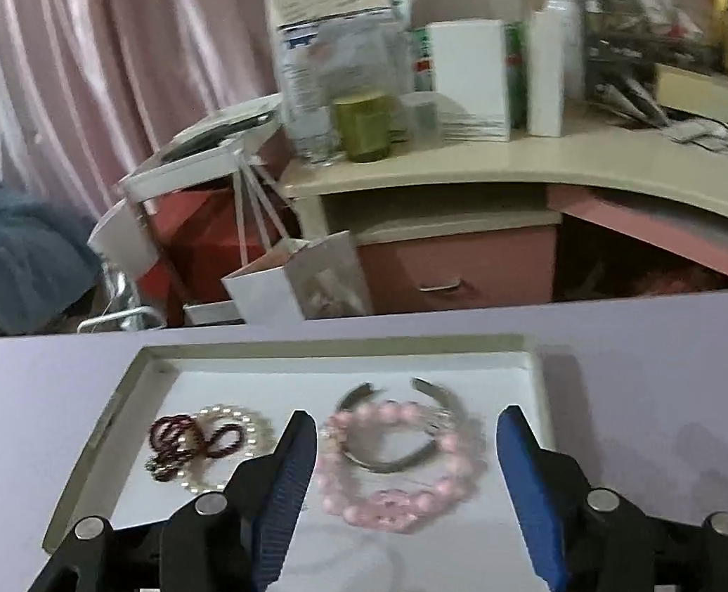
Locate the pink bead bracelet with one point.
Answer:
(402, 477)

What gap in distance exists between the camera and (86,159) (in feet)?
3.011

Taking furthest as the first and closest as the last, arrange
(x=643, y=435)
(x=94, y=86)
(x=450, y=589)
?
(x=94, y=86) → (x=643, y=435) → (x=450, y=589)

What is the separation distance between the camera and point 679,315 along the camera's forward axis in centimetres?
25.9

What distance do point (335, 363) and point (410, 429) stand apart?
2.85 inches

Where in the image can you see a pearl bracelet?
[240,415]

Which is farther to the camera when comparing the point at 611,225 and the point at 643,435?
the point at 611,225

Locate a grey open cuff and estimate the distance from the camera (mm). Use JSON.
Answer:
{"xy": [431, 391], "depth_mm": 256}

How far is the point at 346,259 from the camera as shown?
628 mm

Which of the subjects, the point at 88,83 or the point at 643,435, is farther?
the point at 88,83

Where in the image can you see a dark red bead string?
(191, 439)

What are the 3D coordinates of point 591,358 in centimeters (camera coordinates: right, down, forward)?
(14.8, 4.0, 25.5)

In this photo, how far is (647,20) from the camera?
1.934 feet

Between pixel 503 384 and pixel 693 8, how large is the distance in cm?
98.0

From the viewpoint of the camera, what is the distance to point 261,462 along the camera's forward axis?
9.2cm

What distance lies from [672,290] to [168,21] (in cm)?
122.5

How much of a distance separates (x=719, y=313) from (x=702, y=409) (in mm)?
100

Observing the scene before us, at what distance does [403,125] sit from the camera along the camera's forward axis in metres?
0.620

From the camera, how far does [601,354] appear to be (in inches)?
9.98

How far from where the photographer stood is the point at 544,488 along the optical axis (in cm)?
7.6

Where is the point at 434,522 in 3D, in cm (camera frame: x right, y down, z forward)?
(3.4, 11.5, 19.7)
